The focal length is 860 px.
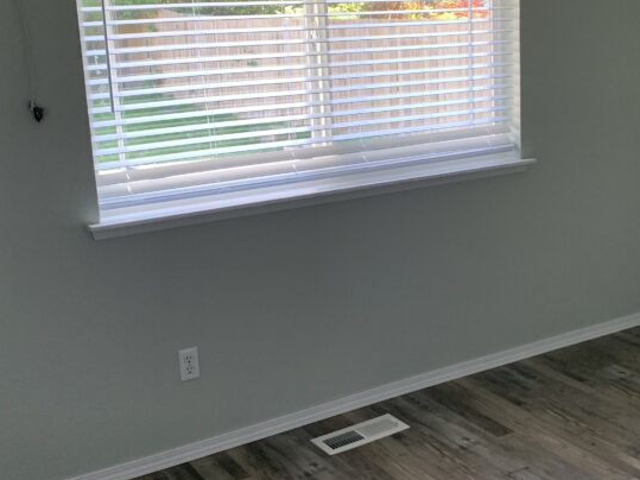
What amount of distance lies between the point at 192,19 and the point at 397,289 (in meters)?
1.29

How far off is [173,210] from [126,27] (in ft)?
2.01

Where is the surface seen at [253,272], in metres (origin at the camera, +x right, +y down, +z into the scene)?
(-0.23, 0.11, 3.08)

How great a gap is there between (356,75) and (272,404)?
49.5 inches

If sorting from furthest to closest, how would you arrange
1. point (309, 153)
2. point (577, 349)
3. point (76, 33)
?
point (577, 349) > point (309, 153) > point (76, 33)

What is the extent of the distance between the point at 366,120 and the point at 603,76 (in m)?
1.18

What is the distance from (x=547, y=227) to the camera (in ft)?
12.1

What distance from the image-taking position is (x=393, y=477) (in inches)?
113

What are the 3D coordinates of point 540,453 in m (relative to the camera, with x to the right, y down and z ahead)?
(0.76, 0.73, 2.94)

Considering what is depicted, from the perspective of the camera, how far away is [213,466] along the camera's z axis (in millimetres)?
3031

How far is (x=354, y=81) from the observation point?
321cm

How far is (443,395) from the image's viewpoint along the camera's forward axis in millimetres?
3444

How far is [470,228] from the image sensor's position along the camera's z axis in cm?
351

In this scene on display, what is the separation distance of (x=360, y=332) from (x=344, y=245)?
14.0 inches

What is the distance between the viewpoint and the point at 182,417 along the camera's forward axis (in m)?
3.07

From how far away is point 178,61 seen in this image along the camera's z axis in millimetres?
2884

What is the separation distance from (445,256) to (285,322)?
740 mm

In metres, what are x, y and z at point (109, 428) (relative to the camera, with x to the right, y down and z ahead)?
(-0.69, 0.62, 2.95)

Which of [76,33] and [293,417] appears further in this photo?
[293,417]

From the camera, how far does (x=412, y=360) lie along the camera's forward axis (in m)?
3.50

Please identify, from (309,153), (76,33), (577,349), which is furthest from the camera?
(577,349)

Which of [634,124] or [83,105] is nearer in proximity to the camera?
[83,105]

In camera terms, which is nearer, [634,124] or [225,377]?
[225,377]
